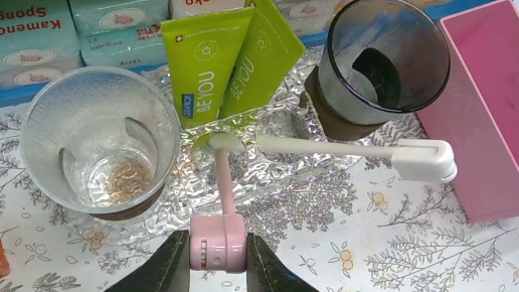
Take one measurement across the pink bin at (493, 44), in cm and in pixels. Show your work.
Real span ≈ 17.9 cm
Opposite edges: (485, 5), (485, 220)
Span in the image = 220 - 5 = 215 px
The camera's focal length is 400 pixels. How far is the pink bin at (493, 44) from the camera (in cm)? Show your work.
Depth = focal length · real span / span in the image = 400 · 17.9 / 215 = 33.3 cm
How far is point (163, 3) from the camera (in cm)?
28.8
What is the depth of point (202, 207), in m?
0.324
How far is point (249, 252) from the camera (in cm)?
12.5
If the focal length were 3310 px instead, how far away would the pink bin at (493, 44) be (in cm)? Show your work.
Depth = focal length · real span / span in the image = 3310 · 17.9 / 215 = 275.6 cm
